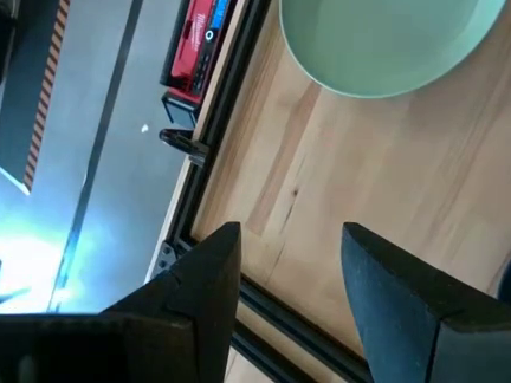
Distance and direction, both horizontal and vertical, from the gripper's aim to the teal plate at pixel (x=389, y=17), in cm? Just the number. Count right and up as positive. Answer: [+10.9, +7.1]
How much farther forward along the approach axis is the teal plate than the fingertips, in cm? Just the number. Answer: 29.0
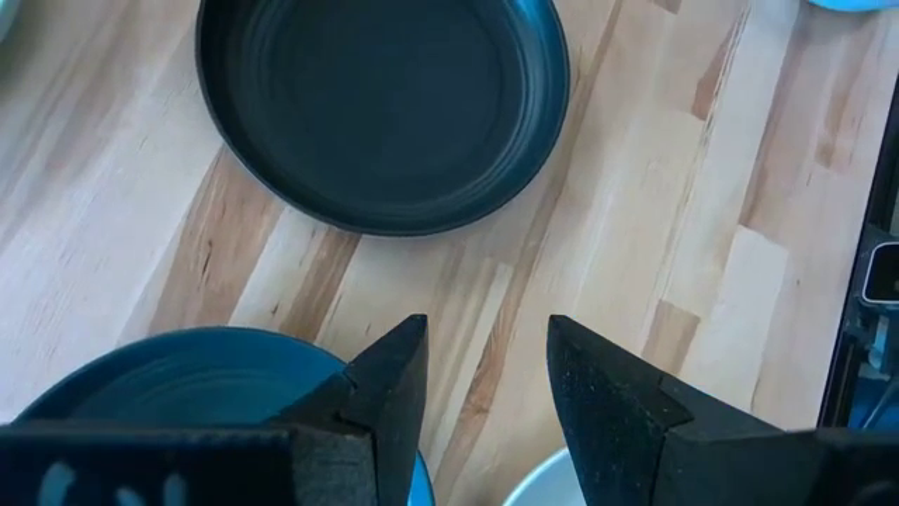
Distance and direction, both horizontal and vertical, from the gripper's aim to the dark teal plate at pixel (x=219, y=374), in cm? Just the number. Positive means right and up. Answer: [-12.3, -7.2]
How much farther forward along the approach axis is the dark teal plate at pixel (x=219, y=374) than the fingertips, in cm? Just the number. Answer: 8.9
